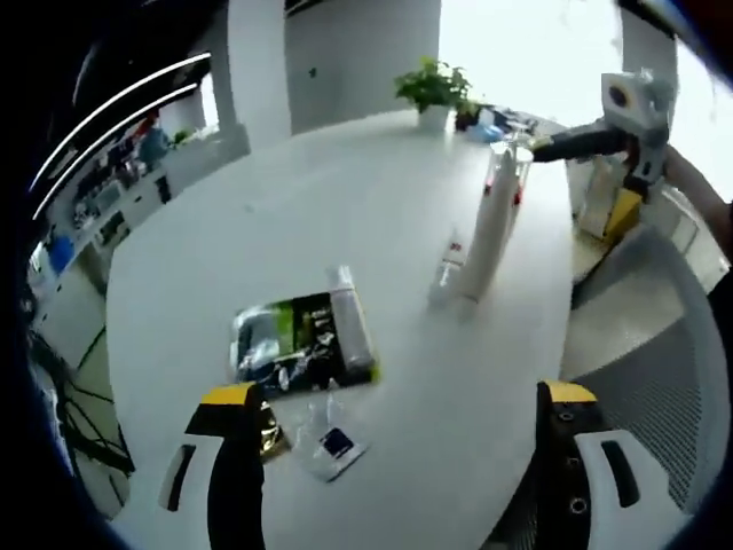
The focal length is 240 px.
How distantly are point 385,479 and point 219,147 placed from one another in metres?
1.359

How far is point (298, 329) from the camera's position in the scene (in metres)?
0.243

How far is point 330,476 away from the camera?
0.146m

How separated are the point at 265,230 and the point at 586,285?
52.3 cm

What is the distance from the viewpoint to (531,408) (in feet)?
0.586

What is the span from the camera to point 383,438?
172mm

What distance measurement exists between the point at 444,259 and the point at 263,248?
0.901 ft

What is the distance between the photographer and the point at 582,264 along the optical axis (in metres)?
1.317

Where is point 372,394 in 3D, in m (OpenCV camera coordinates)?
(-0.015, 0.100, 0.200)

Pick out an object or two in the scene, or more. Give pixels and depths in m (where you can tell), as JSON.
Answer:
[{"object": "mesh chair", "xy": [641, 378]}, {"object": "white table", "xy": [286, 206], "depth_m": 0.434}, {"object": "potted plant", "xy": [430, 85], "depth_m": 0.761}, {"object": "gold packet", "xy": [270, 427], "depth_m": 0.171}, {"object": "green-and-black pack", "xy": [300, 340], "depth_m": 0.234}, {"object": "red-banded bottle", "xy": [521, 174], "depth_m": 0.183}]

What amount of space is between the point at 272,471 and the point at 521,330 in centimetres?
28.9

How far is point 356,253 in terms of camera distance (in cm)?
32.9

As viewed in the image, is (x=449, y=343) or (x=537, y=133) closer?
(x=449, y=343)

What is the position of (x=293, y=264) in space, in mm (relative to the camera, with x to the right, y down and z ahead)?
(-134, -25, 318)

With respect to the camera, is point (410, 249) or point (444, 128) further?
point (444, 128)

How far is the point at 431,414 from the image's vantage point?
186mm

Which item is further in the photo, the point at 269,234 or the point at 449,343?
the point at 269,234

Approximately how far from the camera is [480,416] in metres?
0.181
